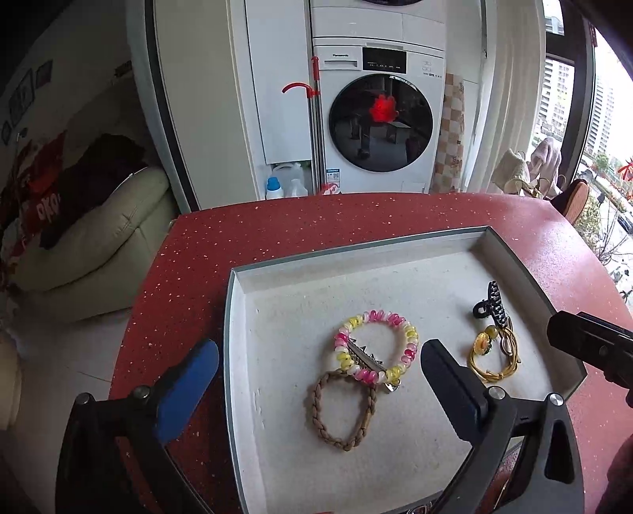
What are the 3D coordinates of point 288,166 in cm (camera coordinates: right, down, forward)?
(-15.4, -51.8, 113.6)

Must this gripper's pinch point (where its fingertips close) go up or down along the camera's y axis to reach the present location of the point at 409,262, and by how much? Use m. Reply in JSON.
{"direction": "up", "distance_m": 0.043}

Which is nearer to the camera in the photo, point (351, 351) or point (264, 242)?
point (351, 351)

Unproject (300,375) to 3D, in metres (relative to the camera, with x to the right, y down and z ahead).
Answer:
(-0.015, 0.082, 0.178)

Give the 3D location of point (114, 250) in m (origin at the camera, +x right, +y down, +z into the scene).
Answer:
(-0.647, -0.064, 0.573)

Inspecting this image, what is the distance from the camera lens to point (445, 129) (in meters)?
0.992

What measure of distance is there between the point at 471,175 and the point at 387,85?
64.0 centimetres

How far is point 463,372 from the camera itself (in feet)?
0.248

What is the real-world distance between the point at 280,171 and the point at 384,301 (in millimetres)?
1087

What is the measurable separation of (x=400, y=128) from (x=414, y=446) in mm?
1186

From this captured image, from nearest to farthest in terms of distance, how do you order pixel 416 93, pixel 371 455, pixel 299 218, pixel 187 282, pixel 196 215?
pixel 371 455
pixel 187 282
pixel 299 218
pixel 196 215
pixel 416 93

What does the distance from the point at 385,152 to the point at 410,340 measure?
3.620 ft

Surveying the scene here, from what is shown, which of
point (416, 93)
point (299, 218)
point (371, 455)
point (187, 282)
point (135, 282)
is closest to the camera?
point (371, 455)

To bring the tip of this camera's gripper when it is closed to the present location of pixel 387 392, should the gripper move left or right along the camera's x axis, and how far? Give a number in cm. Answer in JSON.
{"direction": "right", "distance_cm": 5.1}

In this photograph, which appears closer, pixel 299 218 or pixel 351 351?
pixel 351 351

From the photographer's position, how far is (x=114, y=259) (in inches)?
23.62

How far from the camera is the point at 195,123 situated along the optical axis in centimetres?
64.8

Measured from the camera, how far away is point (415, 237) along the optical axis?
0.760 feet

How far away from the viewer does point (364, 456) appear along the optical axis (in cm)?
13.0

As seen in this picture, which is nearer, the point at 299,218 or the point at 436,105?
the point at 299,218

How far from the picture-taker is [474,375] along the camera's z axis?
0.073 meters

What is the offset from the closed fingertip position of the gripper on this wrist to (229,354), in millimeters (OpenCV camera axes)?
(-65, 26, 32)

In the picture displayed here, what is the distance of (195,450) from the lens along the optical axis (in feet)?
0.443

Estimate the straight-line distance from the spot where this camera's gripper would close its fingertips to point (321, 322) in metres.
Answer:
0.079

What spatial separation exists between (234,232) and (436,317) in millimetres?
267

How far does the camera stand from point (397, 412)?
15.0 cm

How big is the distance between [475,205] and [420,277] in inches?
8.52
